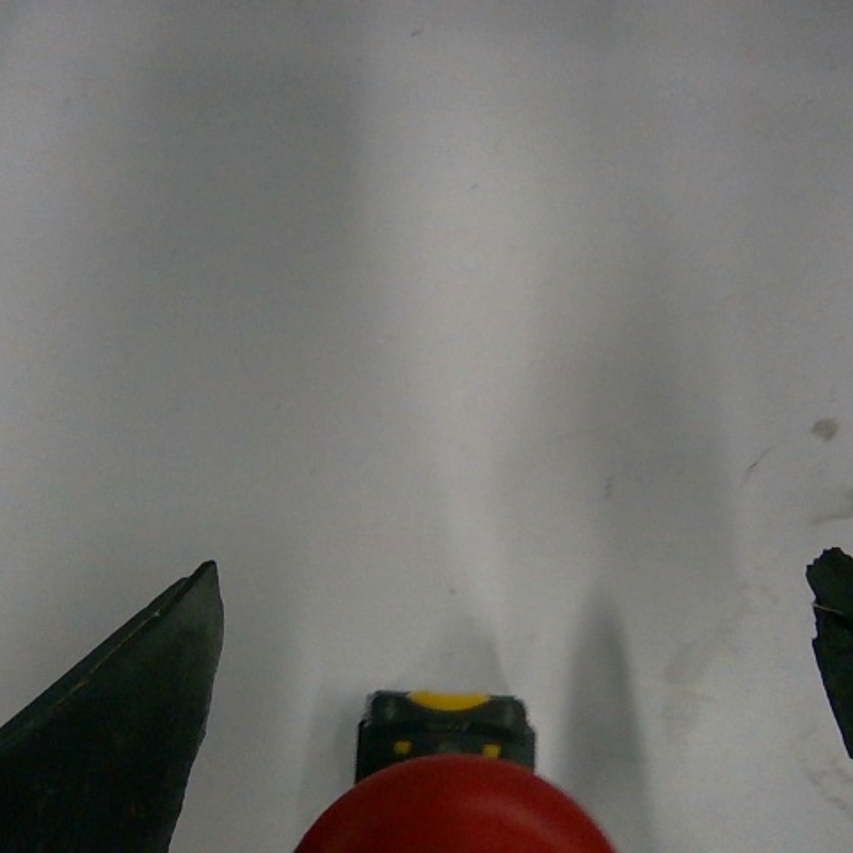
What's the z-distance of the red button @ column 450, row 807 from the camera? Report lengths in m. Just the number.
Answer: 0.08
